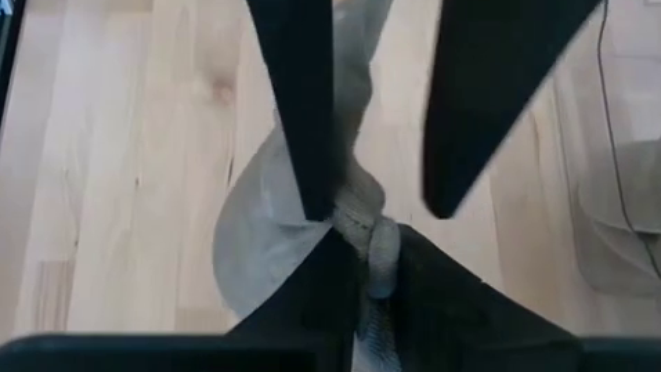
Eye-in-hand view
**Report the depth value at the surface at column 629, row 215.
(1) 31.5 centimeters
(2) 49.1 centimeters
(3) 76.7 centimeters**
(1)

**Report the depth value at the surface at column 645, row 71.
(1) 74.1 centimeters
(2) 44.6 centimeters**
(2)

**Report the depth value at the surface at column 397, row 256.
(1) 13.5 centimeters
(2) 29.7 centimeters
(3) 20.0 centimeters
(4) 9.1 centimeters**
(4)

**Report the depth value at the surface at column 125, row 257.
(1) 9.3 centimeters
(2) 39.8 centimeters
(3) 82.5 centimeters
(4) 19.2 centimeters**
(2)

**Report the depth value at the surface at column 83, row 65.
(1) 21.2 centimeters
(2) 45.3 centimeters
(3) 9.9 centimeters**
(2)

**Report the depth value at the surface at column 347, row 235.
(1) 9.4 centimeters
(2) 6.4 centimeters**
(1)

